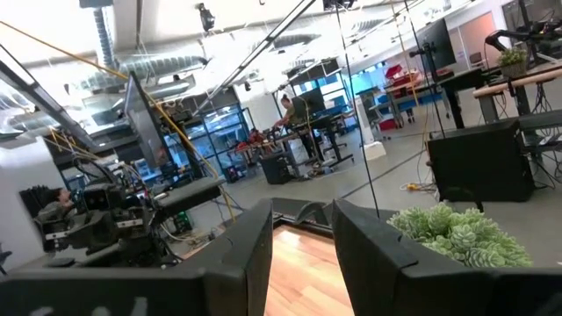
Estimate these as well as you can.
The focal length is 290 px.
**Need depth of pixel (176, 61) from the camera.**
Around 170.4in.

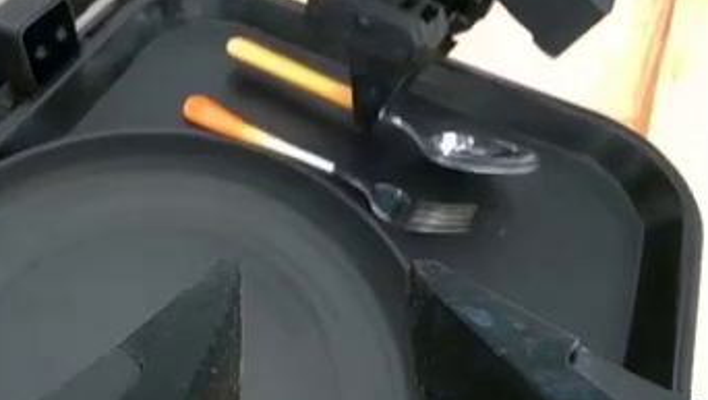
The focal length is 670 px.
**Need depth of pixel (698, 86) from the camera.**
Around 19.0in.

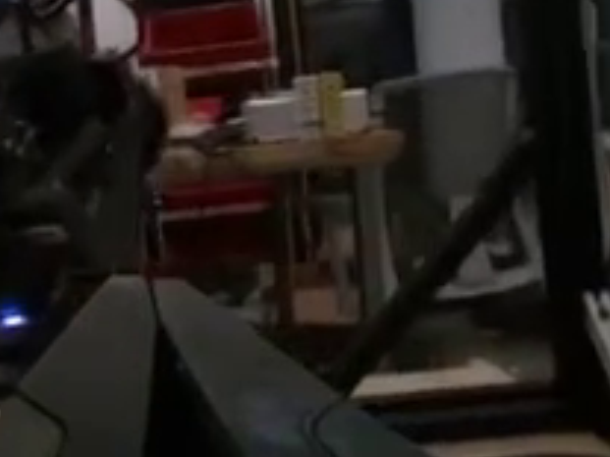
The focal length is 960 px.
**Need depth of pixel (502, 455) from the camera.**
Around 28.4in.

